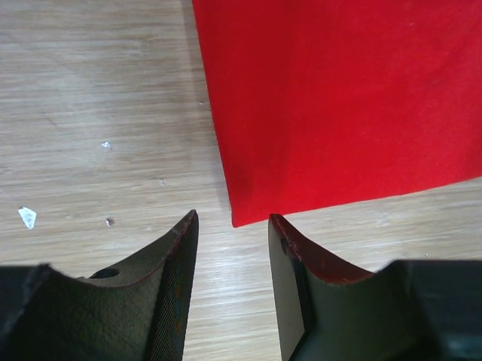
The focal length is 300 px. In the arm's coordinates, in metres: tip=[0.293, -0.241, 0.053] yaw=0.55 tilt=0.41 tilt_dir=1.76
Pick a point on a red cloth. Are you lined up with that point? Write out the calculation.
Red cloth: pixel (345, 101)
Going straight down, the gripper lands at: (226, 182)
Error right in the picture ≈ 0.070 m
Error up in the picture ≈ 0.047 m
Picture right, in the arm's axes = (cos(yaw), sin(yaw)) = (cos(0.55), sin(0.55)) = (0.853, 0.523)
Picture up, in the arm's axes = (-sin(yaw), cos(yaw)) = (-0.523, 0.853)
Move = error right × picture right + error up × picture up = 0.070 × (0.853, 0.523) + 0.047 × (-0.523, 0.853) = (0.035, 0.077) m
Target = tip + move = (0.293, -0.241) + (0.035, 0.077) = (0.328, -0.164) m
Length of the move = √(0.035² + 0.077²) = 0.085 m
Lined up (within 0.02 m)? 0.085 ≥ 0.02, so no
